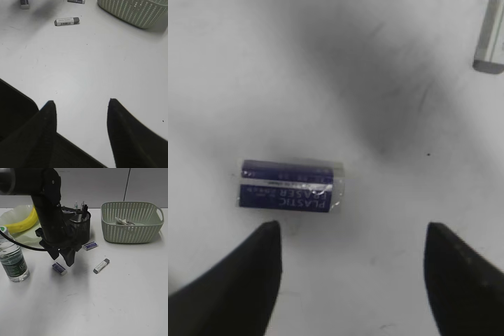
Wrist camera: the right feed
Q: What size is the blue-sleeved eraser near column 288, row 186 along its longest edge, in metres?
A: About 0.052 m.
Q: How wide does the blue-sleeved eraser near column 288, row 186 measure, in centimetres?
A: Around 2.3 cm, I'd say.
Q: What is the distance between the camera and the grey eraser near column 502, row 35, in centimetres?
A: 15.6 cm or so.
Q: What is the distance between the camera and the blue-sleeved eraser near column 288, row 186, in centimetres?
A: Depth: 16.2 cm.
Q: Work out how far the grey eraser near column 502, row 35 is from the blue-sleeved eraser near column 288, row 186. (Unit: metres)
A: About 0.119 m, straight-line.
